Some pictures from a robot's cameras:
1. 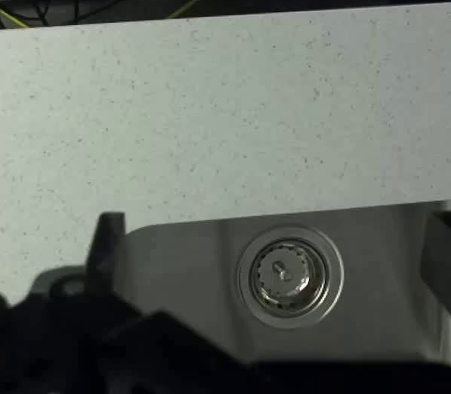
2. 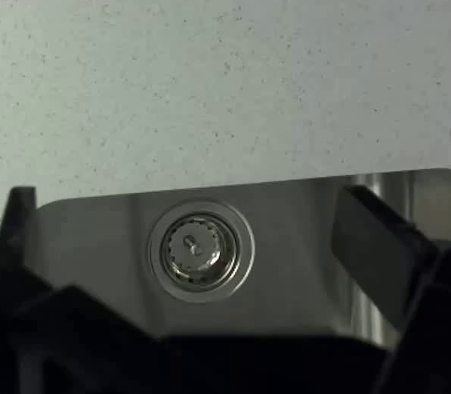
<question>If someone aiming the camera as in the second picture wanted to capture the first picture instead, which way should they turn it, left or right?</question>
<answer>left</answer>
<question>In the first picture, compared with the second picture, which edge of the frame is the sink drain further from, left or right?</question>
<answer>left</answer>
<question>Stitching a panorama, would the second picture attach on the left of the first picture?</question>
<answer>no</answer>
